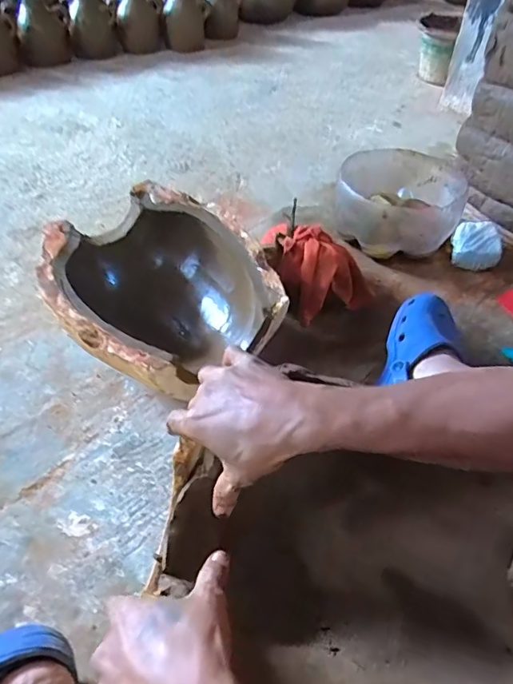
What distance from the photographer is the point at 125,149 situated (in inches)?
47.71

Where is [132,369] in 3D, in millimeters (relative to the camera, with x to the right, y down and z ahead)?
(-148, 33, 562)

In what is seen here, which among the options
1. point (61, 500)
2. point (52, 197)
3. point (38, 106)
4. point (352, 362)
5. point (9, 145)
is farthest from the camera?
point (38, 106)

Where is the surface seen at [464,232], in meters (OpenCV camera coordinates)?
(0.394, -0.206, 0.891)

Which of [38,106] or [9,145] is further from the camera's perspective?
[38,106]

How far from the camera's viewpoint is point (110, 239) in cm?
75.7

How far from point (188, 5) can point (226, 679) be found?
2.081 meters

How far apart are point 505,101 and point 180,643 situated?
3.255 feet

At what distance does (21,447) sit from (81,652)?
0.875ft

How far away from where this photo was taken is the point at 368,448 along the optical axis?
0.360 metres

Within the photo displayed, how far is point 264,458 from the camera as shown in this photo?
375 mm

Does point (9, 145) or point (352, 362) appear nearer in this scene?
point (352, 362)

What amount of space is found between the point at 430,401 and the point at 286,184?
2.904ft

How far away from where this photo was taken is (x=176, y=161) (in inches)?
46.10

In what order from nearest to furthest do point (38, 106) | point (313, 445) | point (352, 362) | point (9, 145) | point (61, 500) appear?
point (313, 445) < point (61, 500) < point (352, 362) < point (9, 145) < point (38, 106)

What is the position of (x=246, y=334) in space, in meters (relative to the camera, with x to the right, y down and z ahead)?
(-0.014, -0.011, 0.653)

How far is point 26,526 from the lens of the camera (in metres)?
0.560

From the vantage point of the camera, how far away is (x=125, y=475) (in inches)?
23.86

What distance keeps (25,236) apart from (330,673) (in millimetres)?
898

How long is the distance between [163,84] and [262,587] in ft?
5.060

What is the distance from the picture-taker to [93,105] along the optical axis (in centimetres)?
138.2

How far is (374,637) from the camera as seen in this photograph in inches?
17.63

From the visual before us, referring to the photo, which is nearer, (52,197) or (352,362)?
(352,362)
